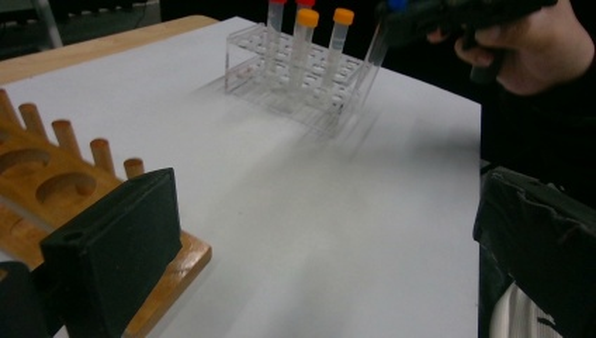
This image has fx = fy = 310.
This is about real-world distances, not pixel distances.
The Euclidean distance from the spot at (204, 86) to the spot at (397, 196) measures 0.277 m.
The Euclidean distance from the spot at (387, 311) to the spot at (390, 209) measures 0.103 m.
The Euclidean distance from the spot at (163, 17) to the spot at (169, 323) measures 1.567 m.
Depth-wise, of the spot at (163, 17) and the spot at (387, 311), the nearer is the spot at (387, 311).
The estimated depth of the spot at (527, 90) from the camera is 0.292 m.
